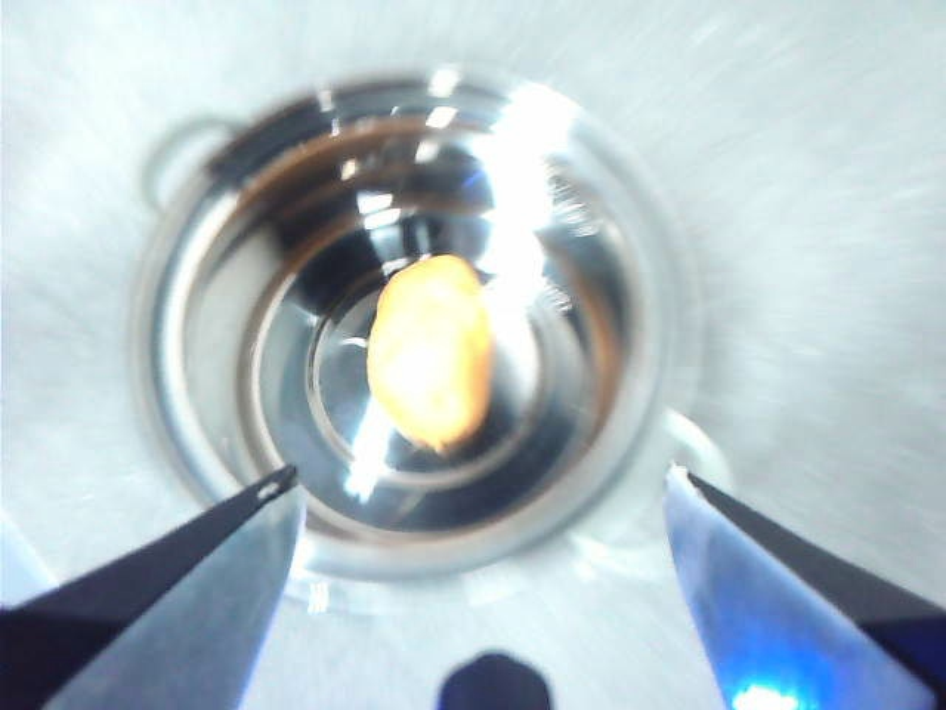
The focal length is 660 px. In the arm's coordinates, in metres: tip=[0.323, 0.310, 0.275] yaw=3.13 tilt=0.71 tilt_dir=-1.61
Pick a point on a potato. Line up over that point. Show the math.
Potato: at (432, 352)
Going straight down, the gripper lands at: (472, 535)
Gap right in the image ~ -0.020 m
Gap up in the image ~ 0.082 m
Image right, in the arm's axes = (cos(yaw), sin(yaw)) = (cos(3.13), sin(3.13)) = (-1.000, 0.012)
Image up, in the arm's axes = (-sin(yaw), cos(yaw)) = (-0.012, -1.000)
Move = gap right * image right + gap up * image up = -0.020 * (-1.000, 0.012) + 0.082 * (-0.012, -1.000) = (0.019, -0.082) m
Target = tip + move = (0.323, 0.310) + (0.019, -0.082) = (0.342, 0.228) m
Distance to move = sqrt(0.019**2 + (-0.082)**2) = 0.084 m
Already lined up (within 0.02 m)? 0.084 >= 0.02, so no
